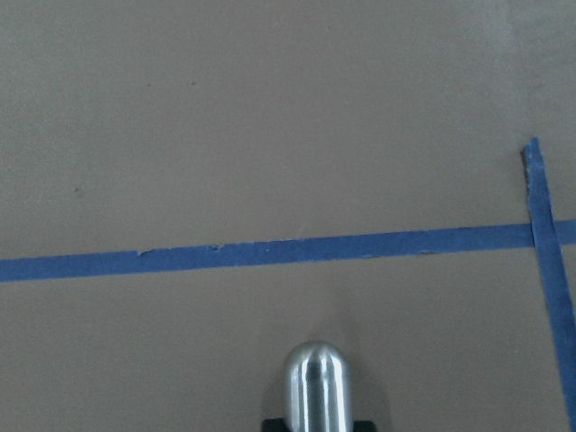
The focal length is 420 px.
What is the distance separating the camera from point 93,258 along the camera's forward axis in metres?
0.18

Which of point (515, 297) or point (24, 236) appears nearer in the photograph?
point (515, 297)

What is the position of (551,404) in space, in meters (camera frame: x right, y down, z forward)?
(0.099, 0.070, 0.156)

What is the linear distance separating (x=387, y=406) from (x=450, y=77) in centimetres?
14.3

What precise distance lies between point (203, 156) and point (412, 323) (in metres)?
0.11

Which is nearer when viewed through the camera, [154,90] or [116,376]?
[116,376]

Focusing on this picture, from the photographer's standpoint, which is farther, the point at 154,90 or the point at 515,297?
the point at 154,90

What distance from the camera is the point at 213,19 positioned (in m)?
0.21

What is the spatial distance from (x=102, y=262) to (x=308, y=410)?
0.10m

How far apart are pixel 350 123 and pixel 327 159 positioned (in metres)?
0.02

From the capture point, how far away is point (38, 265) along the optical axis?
0.18 m

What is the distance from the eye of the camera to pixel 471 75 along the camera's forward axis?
0.19m

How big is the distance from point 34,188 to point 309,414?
15.4 centimetres

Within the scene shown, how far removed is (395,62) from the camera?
19.4cm

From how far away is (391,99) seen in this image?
0.19 meters

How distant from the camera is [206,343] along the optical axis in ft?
0.56

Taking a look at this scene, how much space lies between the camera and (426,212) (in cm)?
17.7

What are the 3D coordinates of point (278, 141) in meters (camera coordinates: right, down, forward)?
(-0.004, -0.033, 0.189)

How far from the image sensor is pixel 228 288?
0.17 metres

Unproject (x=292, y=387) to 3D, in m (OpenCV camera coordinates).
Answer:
(0.002, 0.063, 0.154)

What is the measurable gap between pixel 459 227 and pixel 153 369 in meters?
0.14
